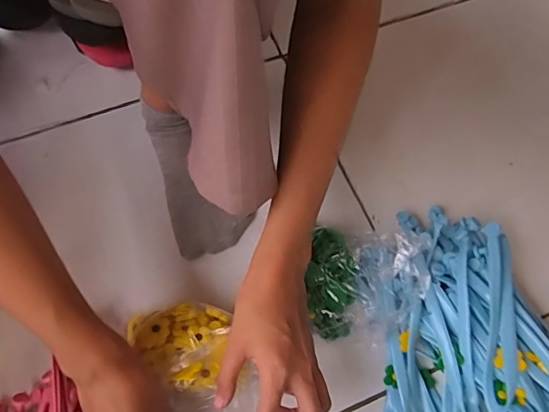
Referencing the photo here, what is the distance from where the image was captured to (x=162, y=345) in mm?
382

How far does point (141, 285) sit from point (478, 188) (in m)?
0.37

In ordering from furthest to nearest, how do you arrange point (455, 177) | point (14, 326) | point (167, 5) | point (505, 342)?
point (455, 177) → point (14, 326) → point (505, 342) → point (167, 5)

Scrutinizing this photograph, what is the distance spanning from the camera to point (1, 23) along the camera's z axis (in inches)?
22.52

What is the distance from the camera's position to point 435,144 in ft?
1.72

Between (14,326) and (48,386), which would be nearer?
(48,386)

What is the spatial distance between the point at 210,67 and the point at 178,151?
0.738 feet

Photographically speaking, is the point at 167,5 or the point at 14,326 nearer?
the point at 167,5

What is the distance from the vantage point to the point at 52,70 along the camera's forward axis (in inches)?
22.10

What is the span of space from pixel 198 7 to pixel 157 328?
26.4 cm

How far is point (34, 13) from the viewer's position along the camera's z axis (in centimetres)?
59.1

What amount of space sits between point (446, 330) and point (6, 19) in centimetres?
60.0

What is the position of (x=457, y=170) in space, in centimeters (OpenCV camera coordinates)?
(20.6, -3.8, 50.7)

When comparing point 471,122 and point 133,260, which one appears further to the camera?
point 471,122

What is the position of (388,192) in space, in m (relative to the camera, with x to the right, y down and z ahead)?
(0.126, -0.013, 0.501)

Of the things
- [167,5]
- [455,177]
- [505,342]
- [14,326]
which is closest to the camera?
[167,5]

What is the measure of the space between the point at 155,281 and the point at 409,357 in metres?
0.26

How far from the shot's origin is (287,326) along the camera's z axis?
33.0 cm

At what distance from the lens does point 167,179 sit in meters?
0.47

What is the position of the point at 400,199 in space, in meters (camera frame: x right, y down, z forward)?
(0.138, -0.006, 0.495)

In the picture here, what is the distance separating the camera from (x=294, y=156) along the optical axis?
335mm

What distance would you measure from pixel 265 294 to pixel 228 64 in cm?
17.5

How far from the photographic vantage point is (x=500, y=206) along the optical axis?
19.14 inches
